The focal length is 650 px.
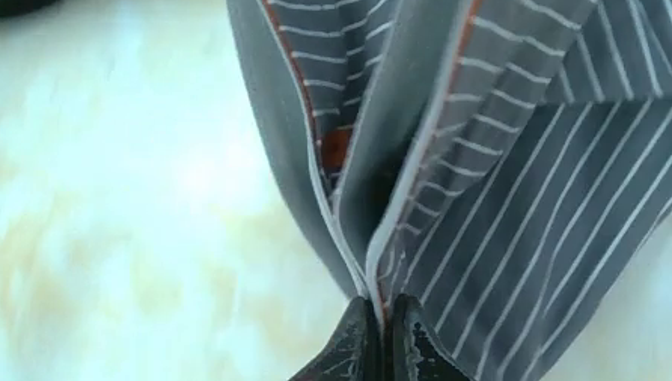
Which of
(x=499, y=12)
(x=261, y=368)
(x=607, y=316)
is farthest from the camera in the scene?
(x=261, y=368)

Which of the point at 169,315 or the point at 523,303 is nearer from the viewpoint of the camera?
the point at 523,303

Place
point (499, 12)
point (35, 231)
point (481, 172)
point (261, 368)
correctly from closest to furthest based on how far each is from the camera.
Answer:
point (499, 12), point (481, 172), point (261, 368), point (35, 231)

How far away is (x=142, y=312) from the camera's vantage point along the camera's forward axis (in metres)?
0.230

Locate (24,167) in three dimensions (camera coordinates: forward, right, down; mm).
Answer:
(241, -108, -8)

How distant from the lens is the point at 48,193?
0.784 ft

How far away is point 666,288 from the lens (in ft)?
0.562

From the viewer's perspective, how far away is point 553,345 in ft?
0.545

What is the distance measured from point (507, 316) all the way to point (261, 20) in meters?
0.094

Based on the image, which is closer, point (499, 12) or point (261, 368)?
point (499, 12)

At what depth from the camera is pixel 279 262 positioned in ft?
0.692

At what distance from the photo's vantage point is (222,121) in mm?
214

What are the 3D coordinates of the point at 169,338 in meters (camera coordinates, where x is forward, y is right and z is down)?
(0.227, -0.056, 0.050)

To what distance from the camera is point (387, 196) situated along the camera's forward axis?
148mm

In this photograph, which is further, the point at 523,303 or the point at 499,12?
the point at 523,303

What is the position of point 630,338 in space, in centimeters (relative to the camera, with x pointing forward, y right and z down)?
(17.6, 8.4, 4.2)

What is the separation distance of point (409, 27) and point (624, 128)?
0.206ft

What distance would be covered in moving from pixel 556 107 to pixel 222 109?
0.349 feet

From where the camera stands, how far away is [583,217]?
158mm

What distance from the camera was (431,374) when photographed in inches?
3.74

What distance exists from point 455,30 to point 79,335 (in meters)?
0.178

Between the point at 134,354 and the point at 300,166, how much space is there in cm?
11.5
